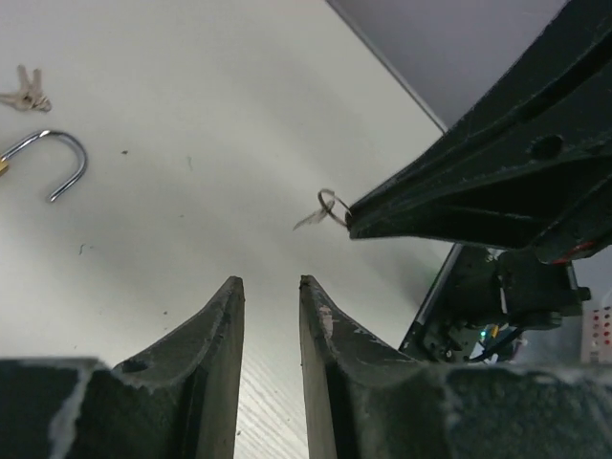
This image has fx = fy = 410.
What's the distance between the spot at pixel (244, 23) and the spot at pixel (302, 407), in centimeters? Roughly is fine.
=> 46 centimetres
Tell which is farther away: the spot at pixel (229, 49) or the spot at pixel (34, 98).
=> the spot at pixel (229, 49)
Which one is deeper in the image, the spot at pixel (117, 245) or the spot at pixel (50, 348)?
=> the spot at pixel (117, 245)
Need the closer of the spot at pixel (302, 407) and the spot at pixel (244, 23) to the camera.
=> the spot at pixel (302, 407)
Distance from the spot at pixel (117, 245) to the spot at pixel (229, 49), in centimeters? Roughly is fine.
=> 28 centimetres
